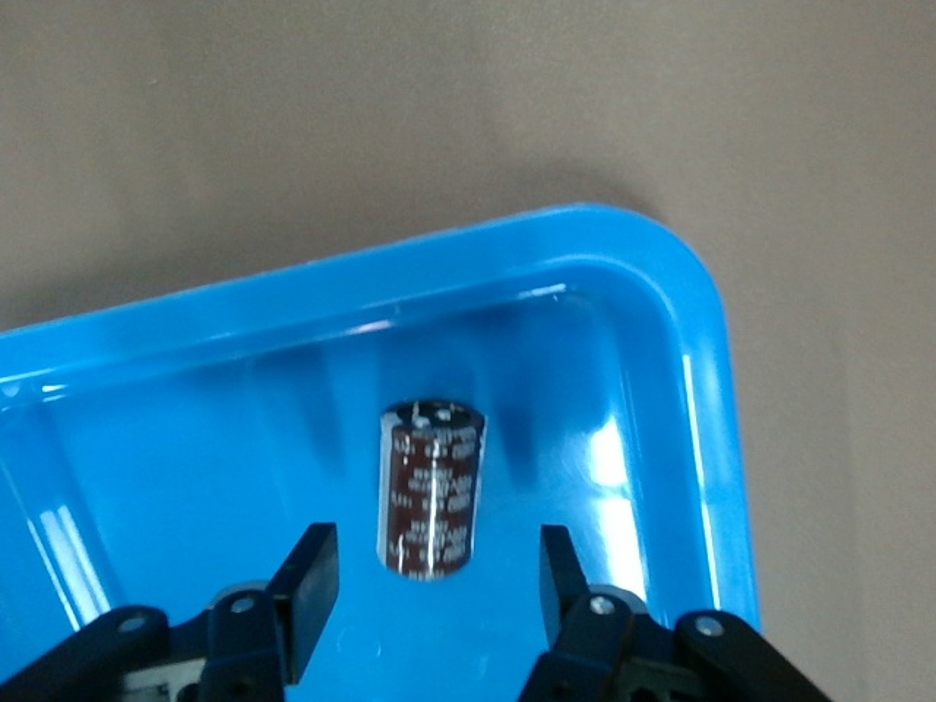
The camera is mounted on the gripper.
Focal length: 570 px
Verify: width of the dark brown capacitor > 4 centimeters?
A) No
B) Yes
A) No
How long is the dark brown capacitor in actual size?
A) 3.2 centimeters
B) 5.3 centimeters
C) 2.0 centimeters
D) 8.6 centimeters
B) 5.3 centimeters
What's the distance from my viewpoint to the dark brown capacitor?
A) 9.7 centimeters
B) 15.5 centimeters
B) 15.5 centimeters
